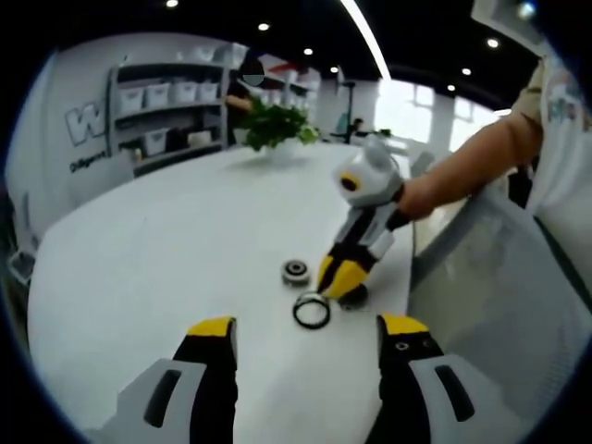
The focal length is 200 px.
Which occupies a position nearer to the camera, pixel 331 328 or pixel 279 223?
pixel 331 328

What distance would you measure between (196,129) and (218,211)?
105.19 inches

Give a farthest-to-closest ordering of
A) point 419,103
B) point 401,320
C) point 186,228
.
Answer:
point 419,103 > point 186,228 > point 401,320

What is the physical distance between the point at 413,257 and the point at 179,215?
0.54m

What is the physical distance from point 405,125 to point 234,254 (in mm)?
5246

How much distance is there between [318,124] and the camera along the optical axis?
15.647ft

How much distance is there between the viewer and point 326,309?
234 mm

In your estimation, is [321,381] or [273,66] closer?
[321,381]

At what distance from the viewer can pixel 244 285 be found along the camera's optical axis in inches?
10.23

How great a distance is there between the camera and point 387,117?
13.500 ft

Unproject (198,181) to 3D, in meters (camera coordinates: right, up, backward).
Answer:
(-0.387, 0.168, -0.644)

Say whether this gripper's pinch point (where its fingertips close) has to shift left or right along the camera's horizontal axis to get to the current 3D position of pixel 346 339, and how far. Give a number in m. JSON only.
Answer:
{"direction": "right", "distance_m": 0.047}

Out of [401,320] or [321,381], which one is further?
[321,381]

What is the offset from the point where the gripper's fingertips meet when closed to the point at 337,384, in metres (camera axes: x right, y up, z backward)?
(0.031, -0.099, -0.033)

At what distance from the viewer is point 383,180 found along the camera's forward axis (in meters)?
0.21

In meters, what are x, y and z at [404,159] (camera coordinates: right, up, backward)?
(0.816, 0.540, -1.360)

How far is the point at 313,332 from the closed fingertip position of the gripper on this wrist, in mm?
110

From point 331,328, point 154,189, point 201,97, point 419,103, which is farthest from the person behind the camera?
point 419,103

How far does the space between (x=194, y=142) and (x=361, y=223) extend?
8.163 feet

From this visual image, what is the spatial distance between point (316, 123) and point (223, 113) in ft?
11.22

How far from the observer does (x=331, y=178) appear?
71.6 centimetres

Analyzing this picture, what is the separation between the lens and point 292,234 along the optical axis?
0.38 metres

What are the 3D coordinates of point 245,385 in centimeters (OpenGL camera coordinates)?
(-5.7, -15.7, -14.2)

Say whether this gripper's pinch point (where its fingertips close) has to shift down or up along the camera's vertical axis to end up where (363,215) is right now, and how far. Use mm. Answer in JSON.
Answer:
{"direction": "up", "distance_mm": 73}

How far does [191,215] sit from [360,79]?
5540 millimetres

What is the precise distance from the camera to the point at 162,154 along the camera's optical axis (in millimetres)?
1644

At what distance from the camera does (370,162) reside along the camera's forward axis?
21.3 cm
